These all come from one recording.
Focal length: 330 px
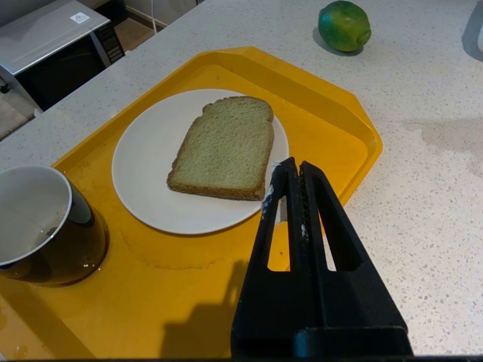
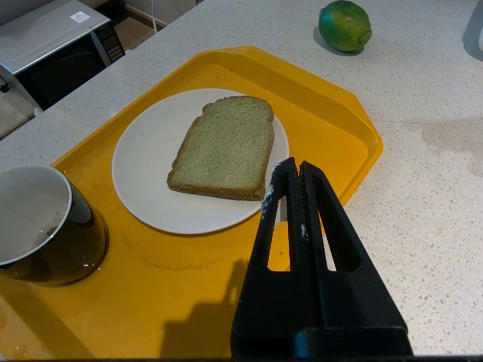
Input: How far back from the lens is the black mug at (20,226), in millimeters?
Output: 298
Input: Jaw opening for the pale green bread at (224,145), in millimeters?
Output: 101
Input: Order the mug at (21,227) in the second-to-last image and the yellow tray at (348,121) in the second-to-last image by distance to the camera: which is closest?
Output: mug
